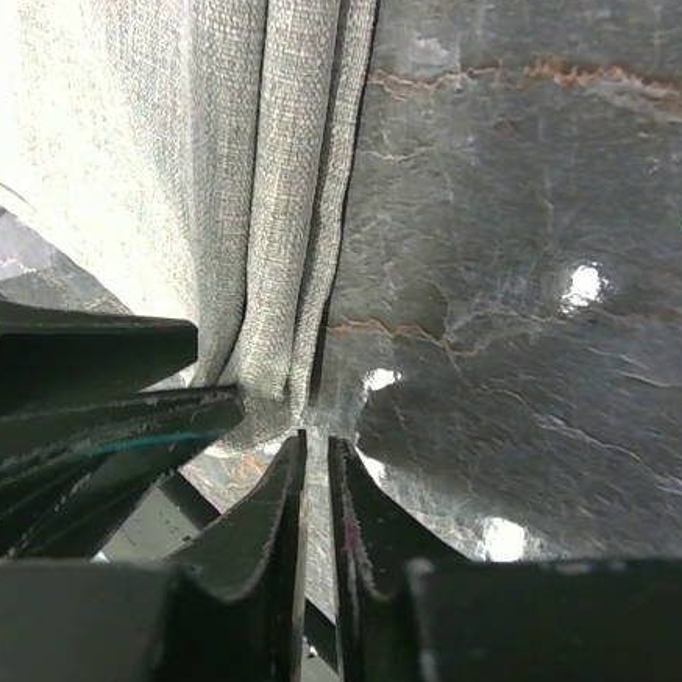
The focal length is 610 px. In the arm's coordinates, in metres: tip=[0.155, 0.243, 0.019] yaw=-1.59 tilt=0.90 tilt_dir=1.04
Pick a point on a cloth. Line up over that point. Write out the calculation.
Cloth: at (164, 131)
Going straight down, the gripper lands at: (345, 437)
Gap right in the picture ~ -0.053 m
Gap up in the picture ~ 0.069 m
Picture right, in the arm's axes = (cos(yaw), sin(yaw)) = (cos(-1.59), sin(-1.59)) = (-0.019, -1.000)
Picture up, in the arm's axes = (-sin(yaw), cos(yaw)) = (1.000, -0.019)
Move = gap right * picture right + gap up * picture up = -0.053 * (-0.019, -1.000) + 0.069 * (1.000, -0.019) = (0.070, 0.052) m
New position = tip + move = (0.155, 0.243) + (0.070, 0.052) = (0.225, 0.295) m
Length of the move = sqrt(0.070**2 + 0.052**2) = 0.087 m
Lined up already (within 0.02 m)? 0.087 >= 0.02, so no
